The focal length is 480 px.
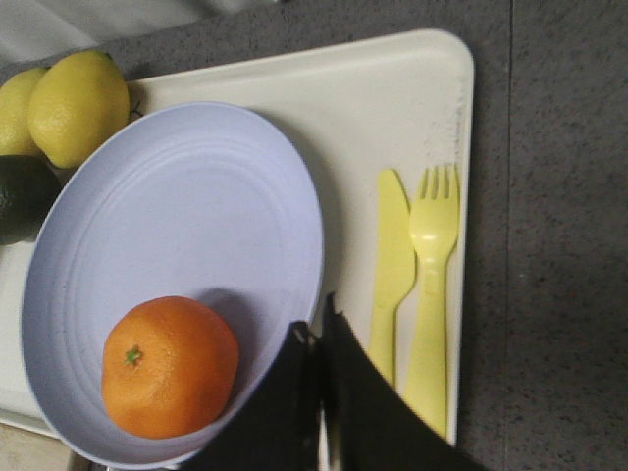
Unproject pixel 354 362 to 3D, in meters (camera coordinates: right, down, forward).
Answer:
(0.008, 0.026, 0.091)

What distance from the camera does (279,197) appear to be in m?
0.31

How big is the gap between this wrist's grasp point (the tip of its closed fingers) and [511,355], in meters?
0.15

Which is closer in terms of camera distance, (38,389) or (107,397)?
(107,397)

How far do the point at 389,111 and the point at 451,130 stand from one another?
0.04 meters

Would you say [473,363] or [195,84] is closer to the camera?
[473,363]

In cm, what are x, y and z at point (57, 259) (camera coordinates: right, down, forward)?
(-17.9, 2.5, 34.4)

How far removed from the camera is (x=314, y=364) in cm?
9.3

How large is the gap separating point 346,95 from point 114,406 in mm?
220

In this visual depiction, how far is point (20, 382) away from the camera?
0.35 m

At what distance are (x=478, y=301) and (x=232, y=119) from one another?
0.19m

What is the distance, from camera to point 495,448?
0.726 feet

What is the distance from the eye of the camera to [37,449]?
11.98 inches

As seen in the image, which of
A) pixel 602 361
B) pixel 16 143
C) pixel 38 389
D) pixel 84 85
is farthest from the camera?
pixel 16 143

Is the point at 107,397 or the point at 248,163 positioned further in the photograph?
the point at 248,163

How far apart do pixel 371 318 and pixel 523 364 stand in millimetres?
75

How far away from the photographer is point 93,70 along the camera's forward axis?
1.117ft

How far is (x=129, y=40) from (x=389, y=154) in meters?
0.27

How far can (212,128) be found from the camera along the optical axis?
0.34 metres

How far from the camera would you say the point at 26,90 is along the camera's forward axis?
0.36 meters

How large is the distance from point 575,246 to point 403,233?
8.2 cm

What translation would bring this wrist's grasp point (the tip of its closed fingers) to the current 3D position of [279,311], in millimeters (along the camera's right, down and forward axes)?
(-22, 19, 166)

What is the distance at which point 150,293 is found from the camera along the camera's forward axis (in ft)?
1.07

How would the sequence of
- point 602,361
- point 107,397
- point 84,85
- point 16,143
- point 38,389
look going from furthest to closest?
point 16,143 > point 84,85 > point 38,389 > point 107,397 > point 602,361

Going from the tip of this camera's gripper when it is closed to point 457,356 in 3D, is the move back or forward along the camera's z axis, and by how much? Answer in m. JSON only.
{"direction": "forward", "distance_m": 0.112}

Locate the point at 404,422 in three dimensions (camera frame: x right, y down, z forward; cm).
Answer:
(1.4, 2.9, 7.2)

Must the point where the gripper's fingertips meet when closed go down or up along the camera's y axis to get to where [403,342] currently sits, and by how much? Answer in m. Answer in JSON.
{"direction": "down", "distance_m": 0.028}
